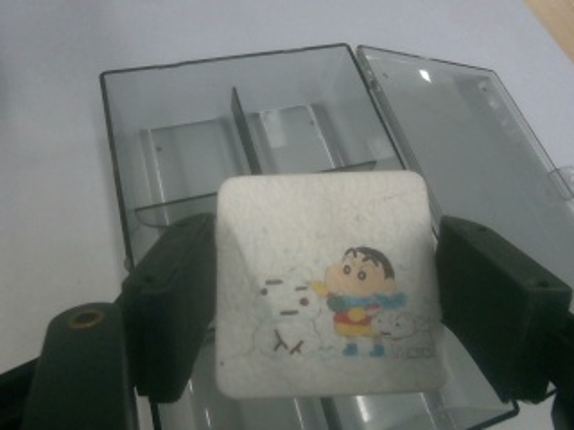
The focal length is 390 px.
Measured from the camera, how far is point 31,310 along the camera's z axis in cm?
17.5

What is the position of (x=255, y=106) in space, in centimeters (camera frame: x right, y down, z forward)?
(-1.8, -6.3, 22.6)

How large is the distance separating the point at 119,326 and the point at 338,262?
47 millimetres

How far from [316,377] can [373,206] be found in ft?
0.131

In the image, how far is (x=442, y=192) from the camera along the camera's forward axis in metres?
0.226

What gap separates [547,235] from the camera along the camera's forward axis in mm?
226

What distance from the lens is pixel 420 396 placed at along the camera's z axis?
0.181 m

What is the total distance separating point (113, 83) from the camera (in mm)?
182

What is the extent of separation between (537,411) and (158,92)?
245 millimetres

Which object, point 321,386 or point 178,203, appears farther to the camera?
point 178,203

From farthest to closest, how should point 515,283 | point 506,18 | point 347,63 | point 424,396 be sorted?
point 506,18 > point 347,63 > point 424,396 > point 515,283

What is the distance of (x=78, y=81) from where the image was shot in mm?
229

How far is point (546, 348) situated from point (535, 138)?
0.234 metres

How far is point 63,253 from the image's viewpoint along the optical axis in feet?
0.614

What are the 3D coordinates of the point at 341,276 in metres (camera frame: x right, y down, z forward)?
(0.012, 0.014, 0.087)

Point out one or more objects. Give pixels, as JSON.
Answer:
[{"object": "clear smoke-grey compartmented plastic box", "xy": [180, 126]}]

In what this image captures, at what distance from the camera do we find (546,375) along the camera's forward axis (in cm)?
6.7

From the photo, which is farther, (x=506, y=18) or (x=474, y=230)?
(x=506, y=18)
